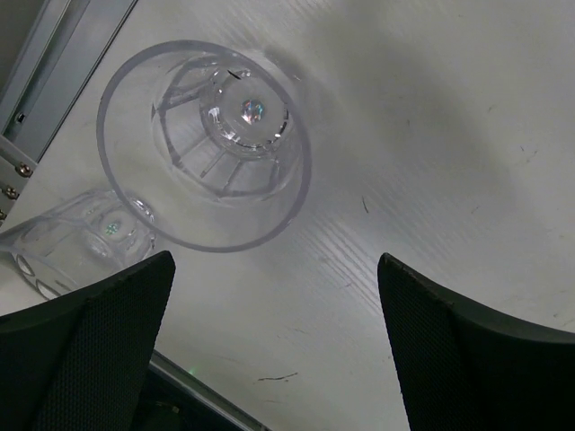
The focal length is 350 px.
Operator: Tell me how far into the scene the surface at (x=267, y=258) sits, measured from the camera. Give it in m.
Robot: The depth is 0.263 m.
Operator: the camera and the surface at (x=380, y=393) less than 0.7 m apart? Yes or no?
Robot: yes
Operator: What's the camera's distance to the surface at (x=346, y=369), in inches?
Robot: It's 12.3 in away.
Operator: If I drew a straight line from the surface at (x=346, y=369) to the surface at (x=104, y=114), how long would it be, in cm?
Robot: Looks like 27.7 cm.
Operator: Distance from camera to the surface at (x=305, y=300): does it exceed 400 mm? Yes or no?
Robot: no
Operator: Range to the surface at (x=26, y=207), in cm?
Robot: Depth: 27.1 cm.
